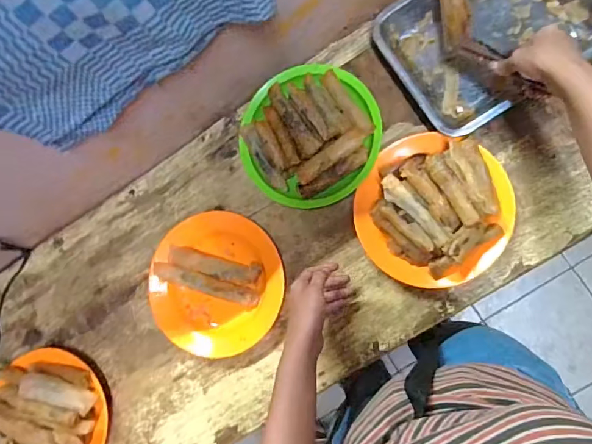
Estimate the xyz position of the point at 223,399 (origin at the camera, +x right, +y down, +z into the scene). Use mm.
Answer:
(-108, 267, 668)

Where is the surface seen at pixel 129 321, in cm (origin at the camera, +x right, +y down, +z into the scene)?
(-26.6, 16.0, 72.4)

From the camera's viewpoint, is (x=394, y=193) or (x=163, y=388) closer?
(x=394, y=193)

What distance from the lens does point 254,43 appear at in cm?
58.0

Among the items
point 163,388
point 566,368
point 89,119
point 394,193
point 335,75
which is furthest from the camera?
point 566,368

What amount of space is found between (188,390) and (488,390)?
45.8 centimetres

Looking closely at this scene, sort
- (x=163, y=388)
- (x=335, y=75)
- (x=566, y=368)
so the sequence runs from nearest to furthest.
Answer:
(x=335, y=75)
(x=163, y=388)
(x=566, y=368)

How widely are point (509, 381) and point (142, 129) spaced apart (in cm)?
56.0

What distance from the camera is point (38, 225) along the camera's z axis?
2.574ft

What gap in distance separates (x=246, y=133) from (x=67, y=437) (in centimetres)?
51.1

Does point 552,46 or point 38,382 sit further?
point 38,382

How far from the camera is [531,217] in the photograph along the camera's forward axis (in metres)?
0.587

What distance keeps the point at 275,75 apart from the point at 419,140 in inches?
9.12

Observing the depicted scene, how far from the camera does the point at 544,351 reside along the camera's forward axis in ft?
3.922

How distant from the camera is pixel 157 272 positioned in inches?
27.10

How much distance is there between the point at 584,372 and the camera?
1.136m

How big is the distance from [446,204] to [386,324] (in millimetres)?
194

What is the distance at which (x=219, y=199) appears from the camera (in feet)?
2.331

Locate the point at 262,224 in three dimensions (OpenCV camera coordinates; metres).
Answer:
(-0.051, 0.003, 0.681)

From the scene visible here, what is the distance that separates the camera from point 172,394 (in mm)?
694

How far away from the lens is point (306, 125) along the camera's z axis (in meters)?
0.620

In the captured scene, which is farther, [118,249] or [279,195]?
[118,249]

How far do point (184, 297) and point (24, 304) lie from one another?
11.38 inches
